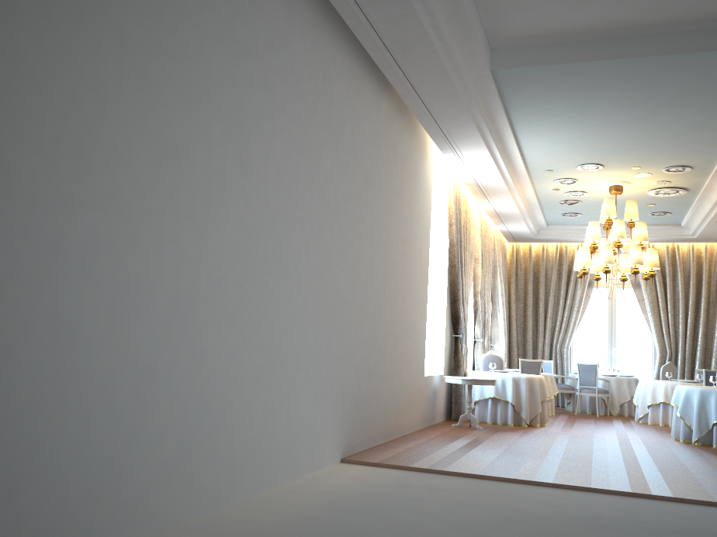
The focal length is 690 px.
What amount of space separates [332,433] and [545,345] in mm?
11478

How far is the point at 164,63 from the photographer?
13.2 ft

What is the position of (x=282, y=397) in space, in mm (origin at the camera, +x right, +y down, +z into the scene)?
(-623, 1055, 5601)

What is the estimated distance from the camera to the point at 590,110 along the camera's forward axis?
888 cm

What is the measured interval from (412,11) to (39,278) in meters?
4.15

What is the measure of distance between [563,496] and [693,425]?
219 inches

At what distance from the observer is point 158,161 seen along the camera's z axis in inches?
157

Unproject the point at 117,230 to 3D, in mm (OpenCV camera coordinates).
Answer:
(-1284, -203, 3644)

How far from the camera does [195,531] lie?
4.11 meters

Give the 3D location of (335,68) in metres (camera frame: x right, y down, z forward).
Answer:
(-0.22, -1.94, 6.64)

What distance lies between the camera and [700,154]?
1048 cm

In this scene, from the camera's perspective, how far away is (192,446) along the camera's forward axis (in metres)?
4.36

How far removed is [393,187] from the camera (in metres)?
8.55

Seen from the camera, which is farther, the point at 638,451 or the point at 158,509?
the point at 638,451

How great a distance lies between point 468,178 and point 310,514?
7906mm

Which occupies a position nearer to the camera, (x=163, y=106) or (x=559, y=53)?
(x=163, y=106)

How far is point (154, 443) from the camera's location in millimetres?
3986

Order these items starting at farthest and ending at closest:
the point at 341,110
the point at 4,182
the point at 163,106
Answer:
1. the point at 341,110
2. the point at 163,106
3. the point at 4,182

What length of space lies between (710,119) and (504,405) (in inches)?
211

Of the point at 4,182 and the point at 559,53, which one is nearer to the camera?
the point at 4,182

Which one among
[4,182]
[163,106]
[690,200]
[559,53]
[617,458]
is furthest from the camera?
[690,200]

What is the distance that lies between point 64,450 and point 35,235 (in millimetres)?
1047

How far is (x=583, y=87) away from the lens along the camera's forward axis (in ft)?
26.8
